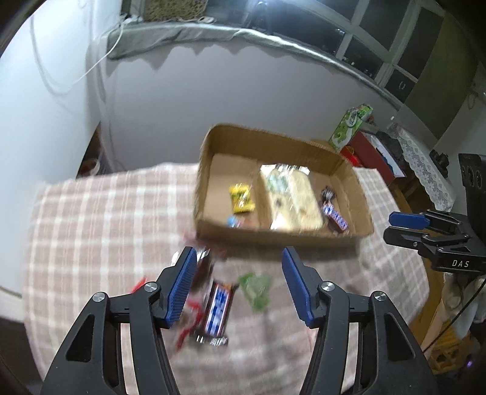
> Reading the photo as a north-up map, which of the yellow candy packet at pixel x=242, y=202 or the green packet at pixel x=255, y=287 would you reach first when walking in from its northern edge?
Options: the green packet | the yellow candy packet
the yellow candy packet
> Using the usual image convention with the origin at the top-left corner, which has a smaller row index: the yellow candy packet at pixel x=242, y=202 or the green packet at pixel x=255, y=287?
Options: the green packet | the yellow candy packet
the yellow candy packet
